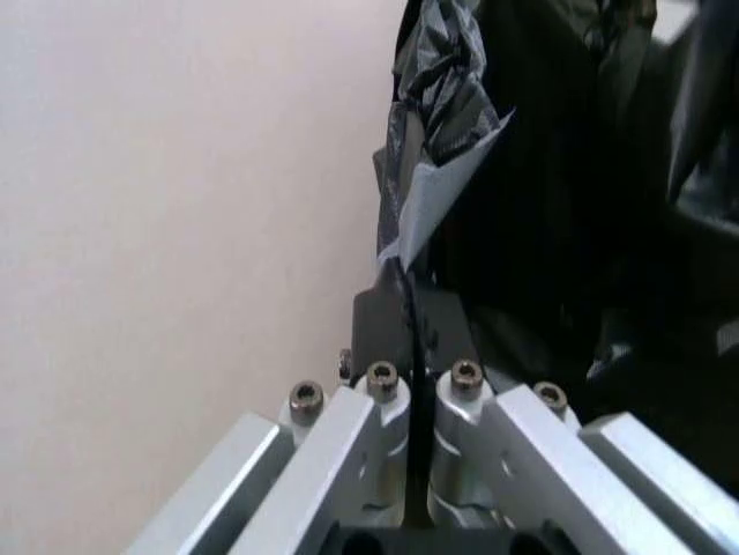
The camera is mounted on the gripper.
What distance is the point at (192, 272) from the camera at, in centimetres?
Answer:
30.1
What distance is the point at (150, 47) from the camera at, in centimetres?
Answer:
28.3
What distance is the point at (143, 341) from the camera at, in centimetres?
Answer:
29.3
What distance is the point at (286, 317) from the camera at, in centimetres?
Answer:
32.6
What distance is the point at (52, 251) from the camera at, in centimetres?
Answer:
27.2
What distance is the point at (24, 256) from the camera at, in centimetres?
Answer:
26.7
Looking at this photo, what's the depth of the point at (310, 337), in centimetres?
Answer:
33.3
